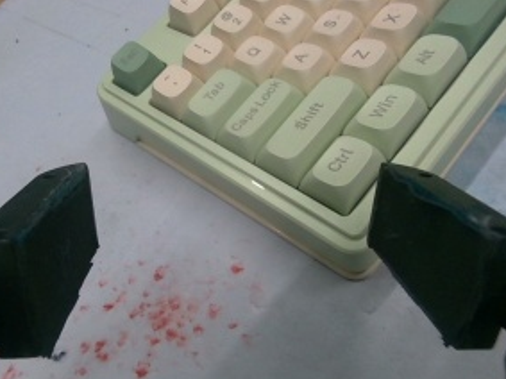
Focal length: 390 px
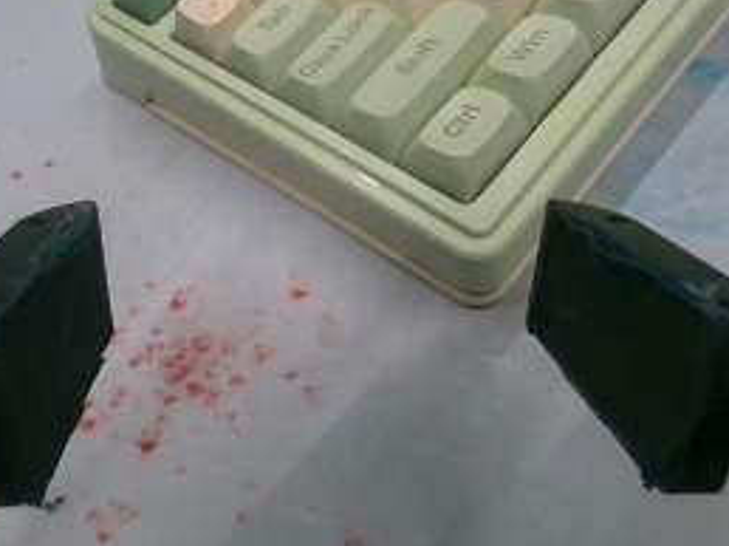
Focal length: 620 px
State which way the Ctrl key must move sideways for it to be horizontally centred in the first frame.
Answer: left
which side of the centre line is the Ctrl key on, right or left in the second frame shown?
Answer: right
